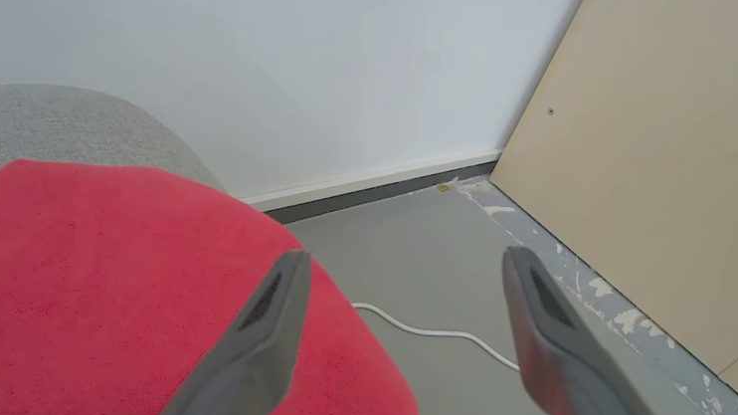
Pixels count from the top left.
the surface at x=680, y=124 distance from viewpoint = 29in
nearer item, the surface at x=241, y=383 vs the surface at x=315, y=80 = The surface at x=241, y=383
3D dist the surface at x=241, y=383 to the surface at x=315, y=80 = 24in
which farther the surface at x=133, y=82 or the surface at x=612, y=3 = The surface at x=612, y=3
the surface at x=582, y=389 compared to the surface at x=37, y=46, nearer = The surface at x=582, y=389
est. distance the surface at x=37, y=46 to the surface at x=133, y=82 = 3in
